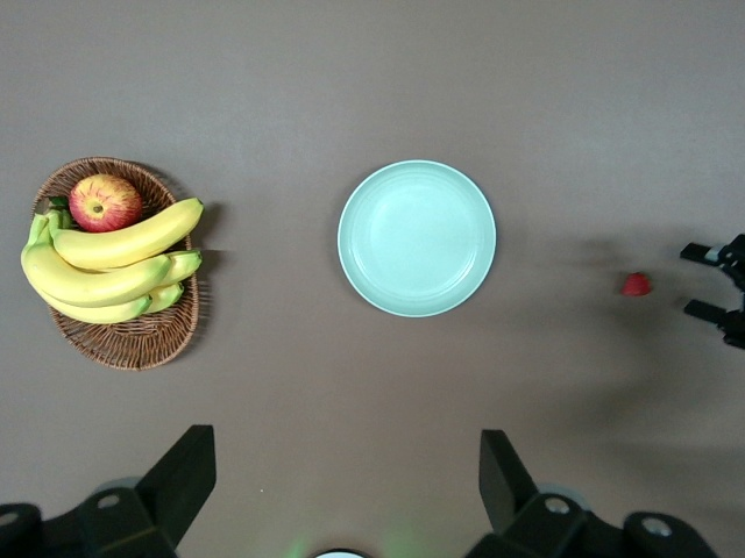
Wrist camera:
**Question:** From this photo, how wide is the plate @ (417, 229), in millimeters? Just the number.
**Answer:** 199

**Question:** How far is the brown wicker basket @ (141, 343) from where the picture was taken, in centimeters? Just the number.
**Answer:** 62.2

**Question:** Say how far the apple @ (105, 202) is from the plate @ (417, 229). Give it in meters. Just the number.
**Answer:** 0.372

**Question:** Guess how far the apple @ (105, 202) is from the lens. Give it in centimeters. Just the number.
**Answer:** 51.7

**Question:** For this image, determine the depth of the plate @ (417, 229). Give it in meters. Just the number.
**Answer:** 0.582

